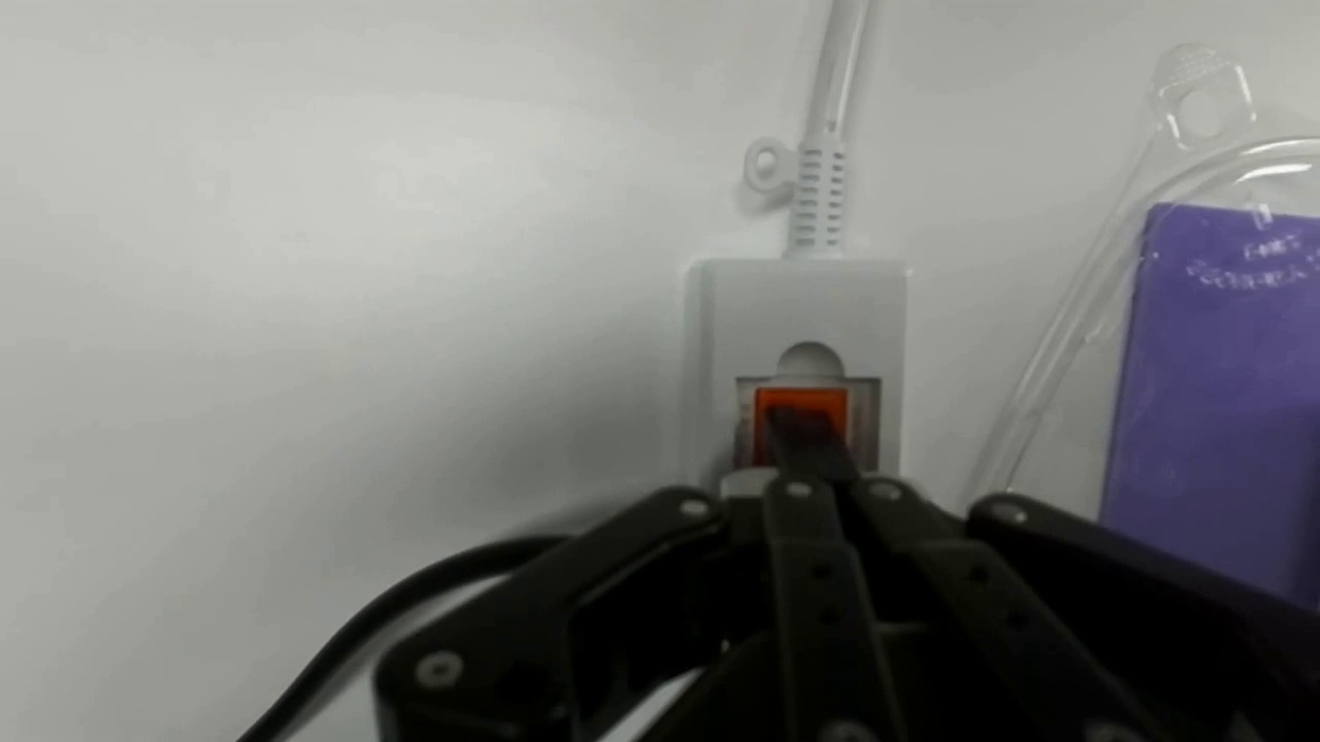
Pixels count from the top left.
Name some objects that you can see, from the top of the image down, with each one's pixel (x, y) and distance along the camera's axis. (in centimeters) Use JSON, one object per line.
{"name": "white power strip", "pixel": [829, 330], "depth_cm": 18.2}
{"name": "clear plastic packaging", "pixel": [1170, 400], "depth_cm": 21.7}
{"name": "purple box", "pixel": [1214, 463], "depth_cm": 22.0}

